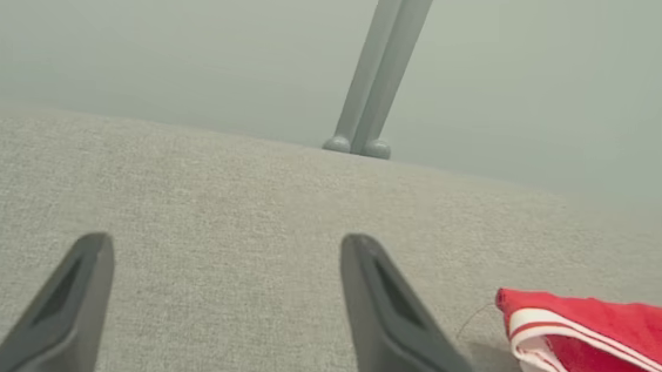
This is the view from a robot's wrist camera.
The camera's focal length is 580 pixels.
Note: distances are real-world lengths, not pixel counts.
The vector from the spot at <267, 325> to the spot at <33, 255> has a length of 4.5 in.
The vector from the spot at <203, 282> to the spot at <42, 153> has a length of 5.7 in.
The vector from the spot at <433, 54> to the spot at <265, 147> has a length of 16.6 in.
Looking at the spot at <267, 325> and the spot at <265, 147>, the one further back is the spot at <265, 147>.
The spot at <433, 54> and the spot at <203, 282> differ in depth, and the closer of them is the spot at <203, 282>.
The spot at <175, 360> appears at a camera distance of 8.7 in.
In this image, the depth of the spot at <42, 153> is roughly 12.7 in.
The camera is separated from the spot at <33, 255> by 9.6 in.
